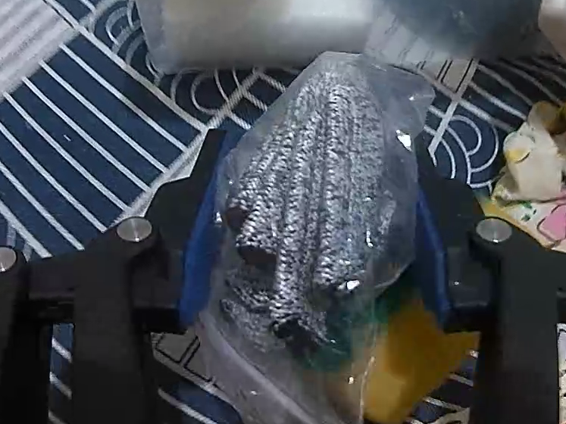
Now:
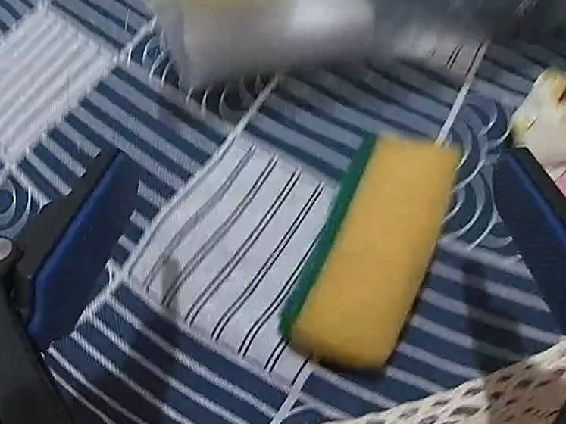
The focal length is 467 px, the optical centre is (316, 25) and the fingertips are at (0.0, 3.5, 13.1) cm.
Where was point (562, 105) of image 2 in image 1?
[555, 139]
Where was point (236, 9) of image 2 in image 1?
out of view
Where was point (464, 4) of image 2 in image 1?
[464, 19]
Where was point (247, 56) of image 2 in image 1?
[230, 46]
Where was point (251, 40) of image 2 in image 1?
[236, 28]
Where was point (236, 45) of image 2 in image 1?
[220, 31]
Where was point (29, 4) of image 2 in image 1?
out of view
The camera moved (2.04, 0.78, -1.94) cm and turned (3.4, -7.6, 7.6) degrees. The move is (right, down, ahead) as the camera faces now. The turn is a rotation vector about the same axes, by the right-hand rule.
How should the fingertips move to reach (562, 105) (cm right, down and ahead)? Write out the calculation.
Same point in image 1: (555, 139)
Lens distortion: noticeable, but triangulation still works here
Corrected for the turn = (555, 139) rotated by (-3.4, 7.6, -7.6) degrees = (661, 139)
Disparity in x = 661 − 562 = 99 px
Pixels from centre = 661 − 316 = 345 px
Depth = (focal length × move right − pixels from centre × move ahead) / disparity = (467 × 2.04 − 345 × (-1.94)) / 99 = (952.68 − (-669.3)) / 99 = 1621.98 / 99 = 16.4 cm
Right of the camera ≈ 9.7 cm
Down from the camera ≈ 3.2 cm
Offset = (right, down, depth) − fingertips = (9.7, 3.2, 16.4) − (0.0, 3.5, 13.1) = (9.7, -0.3, 3.3) cm
Between the fingers? no
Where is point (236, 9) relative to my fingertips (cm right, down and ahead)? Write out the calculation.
Same point in image 1: out of view, so can't triangulate
Depth by eye ≈ 16.9 cm
Right of the camera = (x − centre x) × depth / focal length = (236 − 316) × 16.9 / 467 = -2.9 cm
Down from the camera = (y − centre y) × depth / focal length = (9 − 25) × 16.9 / 467 = -0.6 cm
Offset = (right, down, depth) − fingertips = (-2.9, -0.6, 16.9) − (0.0, 3.5, 13.1) = (-2.9, -4.1, 3.8) cm
Between the fingers? no
